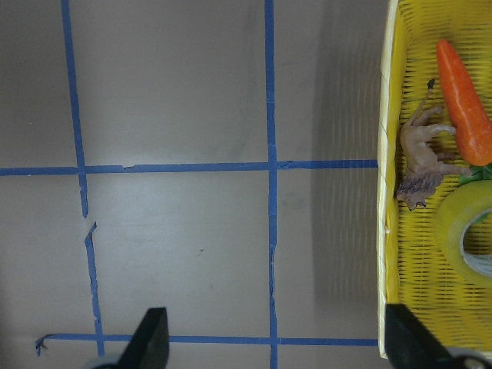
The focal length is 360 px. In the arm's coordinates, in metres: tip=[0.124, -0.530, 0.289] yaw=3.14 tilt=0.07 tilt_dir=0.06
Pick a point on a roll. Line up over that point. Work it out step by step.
Roll: at (467, 204)
Going straight down, the gripper lands at: (274, 203)
Error right in the image ≈ 0.204 m
Error up in the image ≈ 0.007 m
Image right, in the arm's axes = (cos(yaw), sin(yaw)) = (cos(3.14), sin(3.14)) = (-1.000, 0.002)
Image up, in the arm's axes = (-sin(yaw), cos(yaw)) = (-0.002, -1.000)
Move = error right · image right + error up · image up = 0.204 · (-1.000, 0.002) + 0.007 · (-0.002, -1.000) = (-0.204, -0.007) m
Target = tip + move = (0.124, -0.530) + (-0.204, -0.007) = (-0.080, -0.537) m
Length of the move = √((-0.204)² + (-0.007)²) = 0.204 m
Lined up to begin with (within 0.02 m)? 0.204 ≥ 0.02, so no
